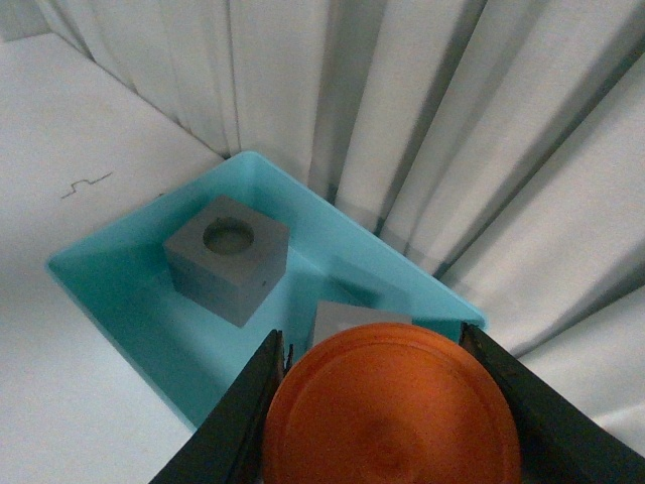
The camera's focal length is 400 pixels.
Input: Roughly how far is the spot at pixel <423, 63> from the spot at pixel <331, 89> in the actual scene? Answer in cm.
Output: 11.9 cm.
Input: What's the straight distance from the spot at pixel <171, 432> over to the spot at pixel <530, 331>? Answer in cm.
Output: 35.7 cm.
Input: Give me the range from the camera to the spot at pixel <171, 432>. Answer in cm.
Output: 36.1 cm.
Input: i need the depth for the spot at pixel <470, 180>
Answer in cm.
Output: 32.3 cm.
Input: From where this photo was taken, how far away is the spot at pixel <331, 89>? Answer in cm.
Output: 39.3 cm.
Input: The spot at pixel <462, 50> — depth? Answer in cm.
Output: 28.6 cm.
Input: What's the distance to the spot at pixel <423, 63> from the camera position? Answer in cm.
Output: 29.6 cm.
